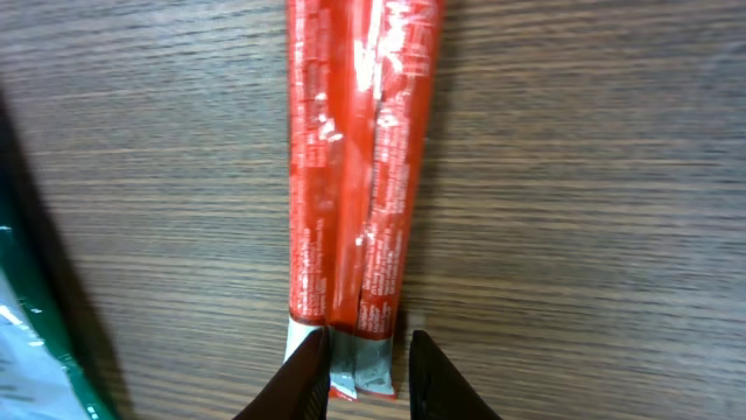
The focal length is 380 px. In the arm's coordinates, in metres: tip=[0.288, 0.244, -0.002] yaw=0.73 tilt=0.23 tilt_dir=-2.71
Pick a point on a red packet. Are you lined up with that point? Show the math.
Red packet: pixel (363, 153)
Spot straight below the gripper: (368, 348)
Error right in the image: about -0.001 m
Error up in the image: about 0.049 m
Image right, in the arm's axes = (cos(yaw), sin(yaw)) = (cos(0.73), sin(0.73)) = (0.745, 0.667)
Image up, in the arm's axes = (-sin(yaw), cos(yaw)) = (-0.667, 0.745)
Move = error right * image right + error up * image up = -0.001 * (0.745, 0.667) + 0.049 * (-0.667, 0.745) = (-0.033, 0.036) m
Goal = tip + move = (0.288, 0.244) + (-0.033, 0.036) = (0.255, 0.280) m
Length of the move = sqrt((-0.033)^2 + 0.036^2) = 0.049 m
Lined up (within 0.02 m)? 0.049 >= 0.02, so no
